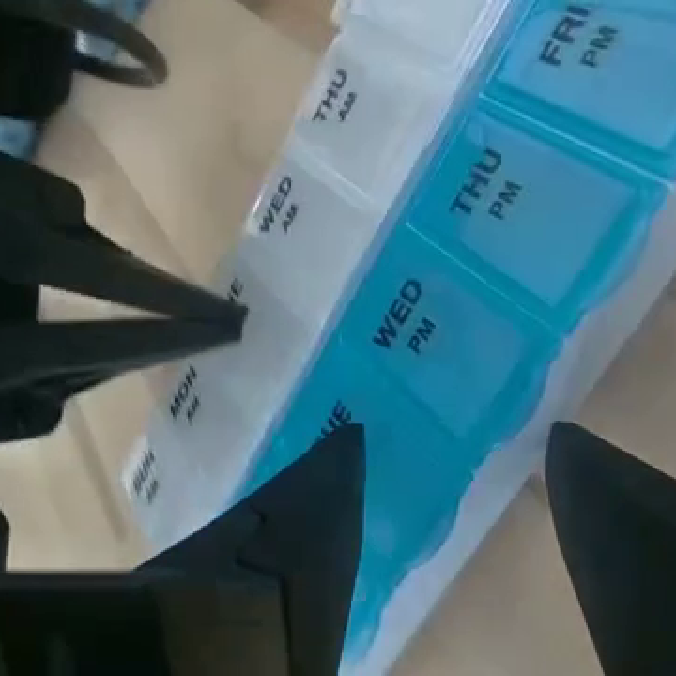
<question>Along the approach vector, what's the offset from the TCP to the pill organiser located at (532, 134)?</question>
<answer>2.0 centimeters</answer>
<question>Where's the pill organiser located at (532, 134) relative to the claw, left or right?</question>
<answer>Right</answer>
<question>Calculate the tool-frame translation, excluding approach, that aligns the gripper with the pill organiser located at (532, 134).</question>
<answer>Right: 1.3 centimeters, up: 5.2 centimeters</answer>
